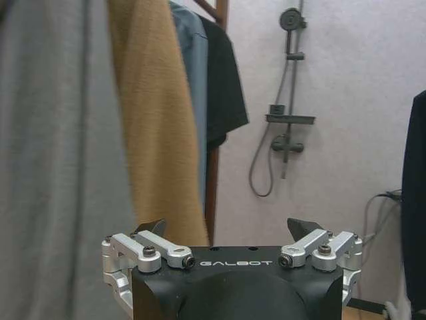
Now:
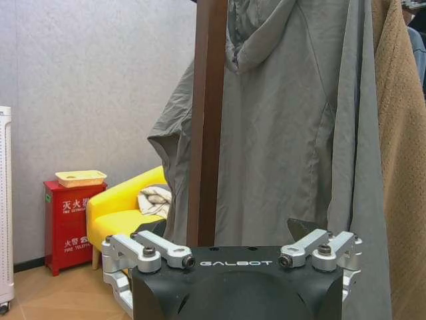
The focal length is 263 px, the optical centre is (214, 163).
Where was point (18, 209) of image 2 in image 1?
out of view
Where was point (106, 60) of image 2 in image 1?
out of view
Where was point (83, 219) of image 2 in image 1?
out of view
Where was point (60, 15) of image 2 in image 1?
out of view
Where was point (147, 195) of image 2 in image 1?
out of view
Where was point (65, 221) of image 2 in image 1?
out of view
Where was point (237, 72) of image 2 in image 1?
out of view
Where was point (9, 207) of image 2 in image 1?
out of view
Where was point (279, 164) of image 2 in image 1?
out of view
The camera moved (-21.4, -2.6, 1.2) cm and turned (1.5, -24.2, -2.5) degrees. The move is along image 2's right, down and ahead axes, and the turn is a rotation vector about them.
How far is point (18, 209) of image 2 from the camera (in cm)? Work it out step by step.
In image 1: out of view, so can't triangulate
Depth ≈ 169.7 cm
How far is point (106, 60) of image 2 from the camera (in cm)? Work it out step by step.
In image 1: out of view, so can't triangulate
Depth ≈ 197.0 cm
